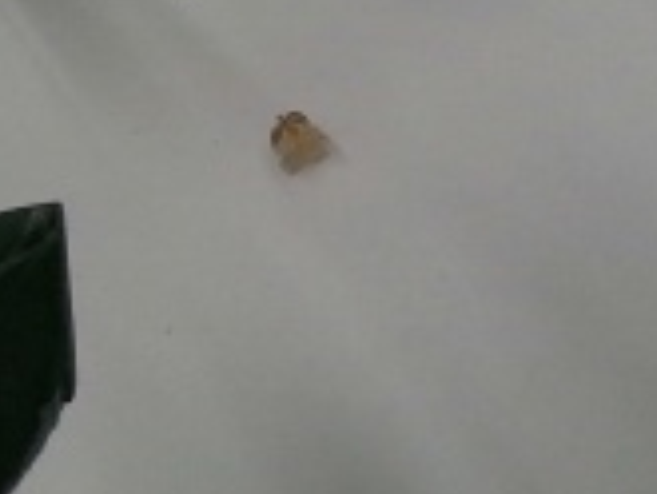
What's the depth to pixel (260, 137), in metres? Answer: Depth: 0.220 m.
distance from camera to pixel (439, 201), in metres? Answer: About 0.197 m from the camera.
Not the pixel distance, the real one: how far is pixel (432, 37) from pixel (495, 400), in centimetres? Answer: Just about 10.7 cm.
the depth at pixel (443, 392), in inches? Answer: I'd say 6.7 in.
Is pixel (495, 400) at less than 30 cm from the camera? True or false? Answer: true
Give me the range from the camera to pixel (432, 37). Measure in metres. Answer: Looks like 0.230 m.
